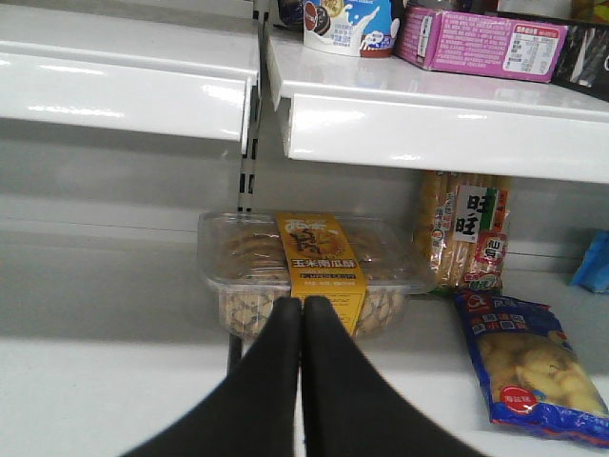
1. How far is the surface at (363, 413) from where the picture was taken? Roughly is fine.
7 centimeters
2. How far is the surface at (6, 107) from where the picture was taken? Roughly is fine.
21 centimeters
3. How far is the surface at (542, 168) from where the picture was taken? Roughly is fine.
22 centimeters
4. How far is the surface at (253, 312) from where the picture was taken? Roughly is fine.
46 centimeters
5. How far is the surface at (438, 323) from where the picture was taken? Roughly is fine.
56 centimeters
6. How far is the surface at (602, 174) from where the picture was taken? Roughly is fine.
23 centimeters
